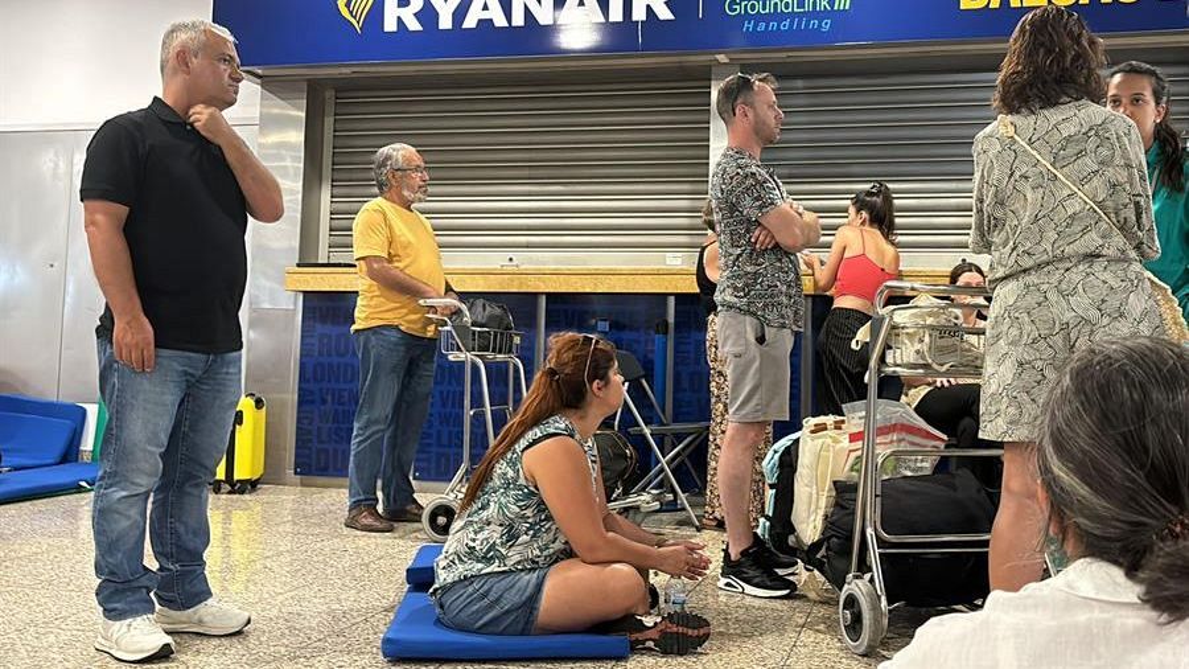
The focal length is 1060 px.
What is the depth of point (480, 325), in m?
4.617
